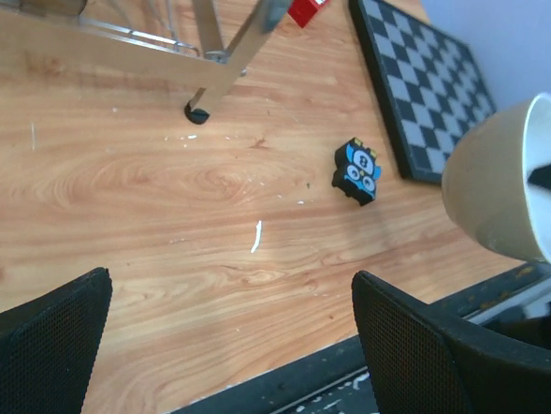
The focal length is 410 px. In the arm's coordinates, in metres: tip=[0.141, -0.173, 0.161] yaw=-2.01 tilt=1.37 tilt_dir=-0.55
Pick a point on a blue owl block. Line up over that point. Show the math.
Blue owl block: pixel (356, 173)
Going straight down, the gripper lands at: (117, 344)
Offset right in the picture ≈ 0.225 m
Offset up in the picture ≈ 0.201 m
Picture right, in the arm's axes = (cos(yaw), sin(yaw)) = (cos(-2.01), sin(-2.01)) = (-0.425, -0.905)
Picture up, in the arm's axes = (-sin(yaw), cos(yaw)) = (0.905, -0.425)
Move = offset right * picture right + offset up * picture up = 0.225 * (-0.425, -0.905) + 0.201 * (0.905, -0.425) = (0.086, -0.289) m
New position = tip + move = (0.141, -0.173) + (0.086, -0.289) = (0.227, -0.462) m
Distance to move = sqrt(0.086^2 + (-0.289)^2) = 0.302 m
Lined up already (within 0.02 m)? 0.302 >= 0.02, so no
